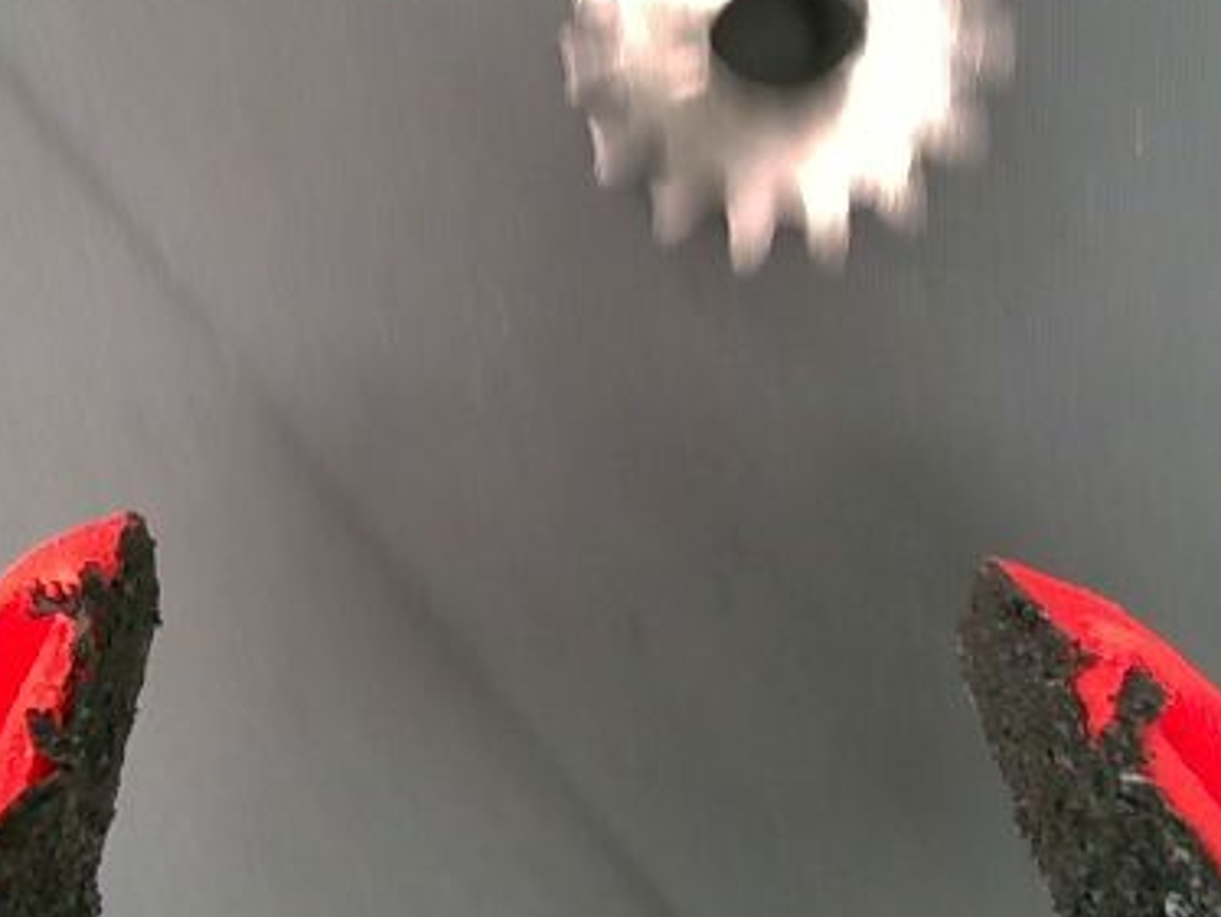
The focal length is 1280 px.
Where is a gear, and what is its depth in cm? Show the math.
Pixel: (791, 27)
Edge pixels: (561, 37), (998, 6)
Apparent span = √((998 − 561)² + (37 − 6)²) = 438 px
Actual span ≈ 4.7 cm
Distance = focal length × actual span / apparent span = 1280 × 4.7 / 438 = 13.7 cm
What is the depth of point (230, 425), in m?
0.152
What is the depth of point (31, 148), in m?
0.147
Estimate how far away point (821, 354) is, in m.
0.145
